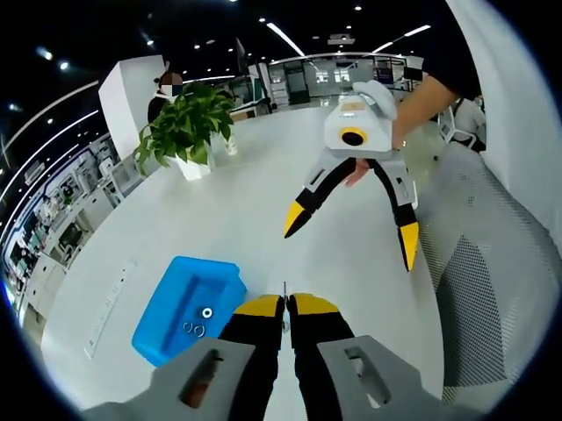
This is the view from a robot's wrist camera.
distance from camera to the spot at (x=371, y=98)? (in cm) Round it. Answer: 15 cm.
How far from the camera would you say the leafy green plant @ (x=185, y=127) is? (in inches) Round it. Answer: 17 in.
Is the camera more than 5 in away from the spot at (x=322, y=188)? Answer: Yes.
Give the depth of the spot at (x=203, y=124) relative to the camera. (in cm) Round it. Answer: 48 cm.
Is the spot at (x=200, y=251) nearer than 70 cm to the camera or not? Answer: Yes.
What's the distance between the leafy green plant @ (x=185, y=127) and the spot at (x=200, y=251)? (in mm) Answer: 341 mm.
